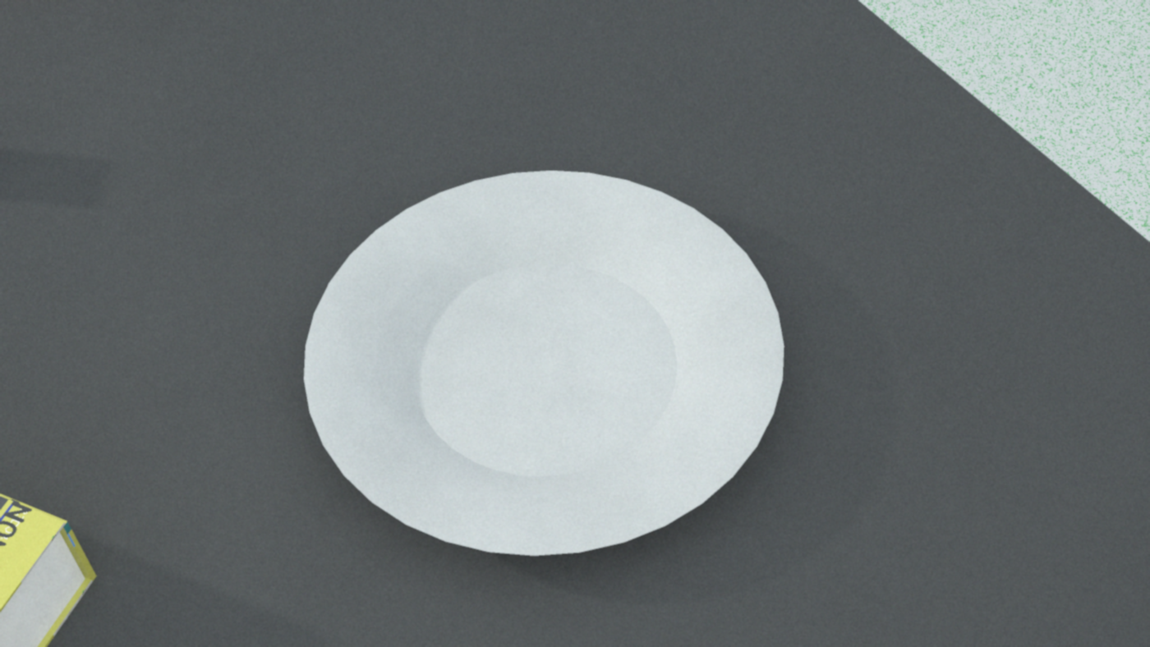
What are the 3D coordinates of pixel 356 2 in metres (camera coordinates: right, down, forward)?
(-0.086, -0.126, 0.641)

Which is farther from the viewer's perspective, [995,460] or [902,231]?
[902,231]

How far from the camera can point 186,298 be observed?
21.71 inches

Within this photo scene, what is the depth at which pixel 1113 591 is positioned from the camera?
47.3 cm

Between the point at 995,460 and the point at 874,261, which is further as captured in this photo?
the point at 874,261

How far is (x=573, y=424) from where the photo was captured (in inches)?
20.08

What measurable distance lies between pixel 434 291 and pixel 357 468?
3.00 inches

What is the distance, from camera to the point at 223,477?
0.51 metres

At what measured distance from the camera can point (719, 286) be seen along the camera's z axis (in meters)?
0.53

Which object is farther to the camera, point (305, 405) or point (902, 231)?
point (902, 231)

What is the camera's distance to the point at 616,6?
24.98 inches

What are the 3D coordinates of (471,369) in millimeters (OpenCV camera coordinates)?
(-33, 15, 524)

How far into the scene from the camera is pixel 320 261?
560mm

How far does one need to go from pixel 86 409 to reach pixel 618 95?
0.22 m

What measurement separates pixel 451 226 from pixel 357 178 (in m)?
0.05

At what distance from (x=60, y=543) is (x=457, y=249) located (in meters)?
0.16

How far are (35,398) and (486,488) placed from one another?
0.15m

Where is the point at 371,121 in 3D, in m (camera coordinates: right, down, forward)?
(-0.075, -0.074, 0.600)

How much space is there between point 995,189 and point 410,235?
8.01 inches

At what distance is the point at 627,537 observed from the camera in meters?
0.47

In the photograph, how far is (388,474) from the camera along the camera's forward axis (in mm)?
491
